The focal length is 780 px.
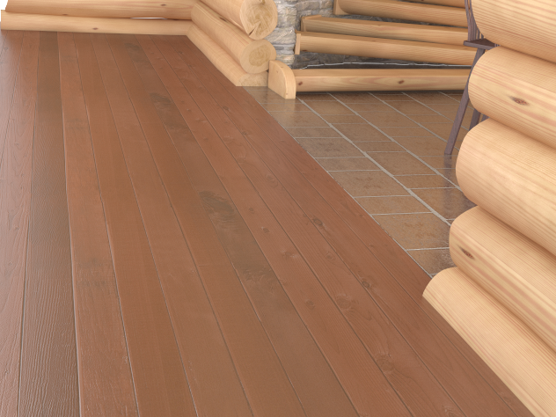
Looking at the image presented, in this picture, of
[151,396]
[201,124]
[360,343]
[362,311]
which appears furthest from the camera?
[201,124]

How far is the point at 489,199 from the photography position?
3.24 m

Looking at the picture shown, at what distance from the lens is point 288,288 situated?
12.1 ft

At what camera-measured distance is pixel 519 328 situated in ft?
10.2

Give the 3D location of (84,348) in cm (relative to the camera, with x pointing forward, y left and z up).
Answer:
(307, 76, -55)

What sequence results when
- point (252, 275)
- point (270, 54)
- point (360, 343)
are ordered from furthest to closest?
point (270, 54), point (252, 275), point (360, 343)

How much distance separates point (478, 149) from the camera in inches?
131

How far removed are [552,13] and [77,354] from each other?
217 centimetres

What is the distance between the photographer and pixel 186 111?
6675mm

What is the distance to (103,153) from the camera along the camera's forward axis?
542 cm

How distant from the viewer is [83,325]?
323 cm

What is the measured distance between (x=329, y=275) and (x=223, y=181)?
144cm

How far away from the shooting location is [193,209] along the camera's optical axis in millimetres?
4544

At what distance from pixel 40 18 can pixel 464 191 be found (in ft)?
25.8

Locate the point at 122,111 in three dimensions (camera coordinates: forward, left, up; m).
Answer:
(6.53, 1.29, 0.81)

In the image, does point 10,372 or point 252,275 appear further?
point 252,275

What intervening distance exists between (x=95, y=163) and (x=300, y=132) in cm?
178

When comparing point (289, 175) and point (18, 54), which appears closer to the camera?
point (289, 175)

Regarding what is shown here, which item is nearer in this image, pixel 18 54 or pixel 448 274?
pixel 448 274

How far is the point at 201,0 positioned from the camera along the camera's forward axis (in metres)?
9.66

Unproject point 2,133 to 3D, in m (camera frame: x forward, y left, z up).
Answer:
(5.72, 2.00, 0.55)

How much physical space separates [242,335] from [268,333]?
11cm

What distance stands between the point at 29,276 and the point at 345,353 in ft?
4.98
